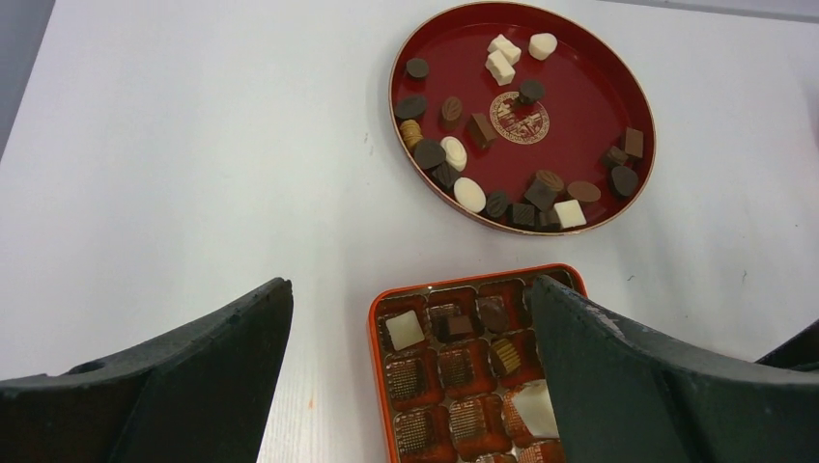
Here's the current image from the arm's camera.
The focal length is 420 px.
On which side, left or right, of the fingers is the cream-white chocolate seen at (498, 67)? Right, no doubt.
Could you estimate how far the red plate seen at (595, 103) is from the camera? Estimated at 49.7 centimetres.
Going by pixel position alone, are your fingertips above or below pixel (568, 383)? In the image, the fingertips are above pixel (568, 383).
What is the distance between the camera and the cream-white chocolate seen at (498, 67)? 47.4 centimetres from the camera.
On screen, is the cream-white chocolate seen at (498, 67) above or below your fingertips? In the shot, the cream-white chocolate seen at (498, 67) is above the fingertips.
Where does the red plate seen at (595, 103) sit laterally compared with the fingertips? 21.9 centimetres right, approximately.
